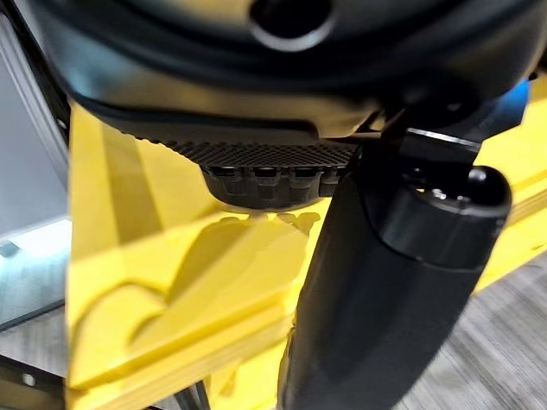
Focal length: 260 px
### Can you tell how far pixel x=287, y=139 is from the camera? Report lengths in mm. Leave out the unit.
68

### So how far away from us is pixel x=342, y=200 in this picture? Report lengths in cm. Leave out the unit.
6.3

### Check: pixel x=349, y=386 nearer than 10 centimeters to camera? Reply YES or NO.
YES.

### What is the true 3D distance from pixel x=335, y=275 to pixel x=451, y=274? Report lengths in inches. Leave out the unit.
1.0

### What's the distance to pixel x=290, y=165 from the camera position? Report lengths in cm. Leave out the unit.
8.6

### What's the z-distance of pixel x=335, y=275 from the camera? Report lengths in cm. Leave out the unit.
6.3

